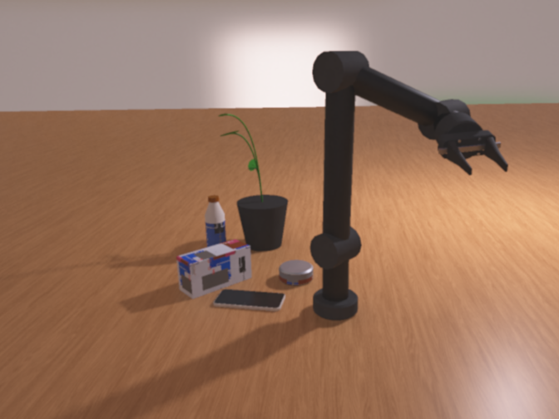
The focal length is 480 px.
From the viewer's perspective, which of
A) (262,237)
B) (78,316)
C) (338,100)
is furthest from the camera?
(262,237)

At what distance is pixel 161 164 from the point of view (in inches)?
103.10

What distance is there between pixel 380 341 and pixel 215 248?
45.7 cm

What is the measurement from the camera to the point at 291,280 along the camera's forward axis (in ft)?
3.812

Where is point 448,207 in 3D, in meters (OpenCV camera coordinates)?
(0.610, -0.007, 1.735)

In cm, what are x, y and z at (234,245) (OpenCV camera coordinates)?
(-11.2, 8.9, 119.6)

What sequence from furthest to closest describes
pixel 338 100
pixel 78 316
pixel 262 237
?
pixel 262 237
pixel 78 316
pixel 338 100

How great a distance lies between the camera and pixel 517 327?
96.2 centimetres

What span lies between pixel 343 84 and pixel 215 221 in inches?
23.43

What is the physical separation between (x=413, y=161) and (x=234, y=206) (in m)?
1.128

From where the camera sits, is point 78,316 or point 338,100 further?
point 78,316

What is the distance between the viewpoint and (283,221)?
138.2 centimetres

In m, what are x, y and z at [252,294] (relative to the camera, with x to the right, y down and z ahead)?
(-0.062, 0.196, 1.114)

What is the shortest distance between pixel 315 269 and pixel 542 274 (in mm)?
561

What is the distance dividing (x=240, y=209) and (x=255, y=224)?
2.33 inches

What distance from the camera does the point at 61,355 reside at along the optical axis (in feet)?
3.014

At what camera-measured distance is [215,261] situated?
1.136 metres

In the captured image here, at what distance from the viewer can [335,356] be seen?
0.888 m

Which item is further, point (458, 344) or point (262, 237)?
point (262, 237)

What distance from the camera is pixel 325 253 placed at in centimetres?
97.7

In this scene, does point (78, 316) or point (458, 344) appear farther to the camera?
point (78, 316)

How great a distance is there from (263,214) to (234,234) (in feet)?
0.762

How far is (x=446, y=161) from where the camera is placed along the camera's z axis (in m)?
2.483
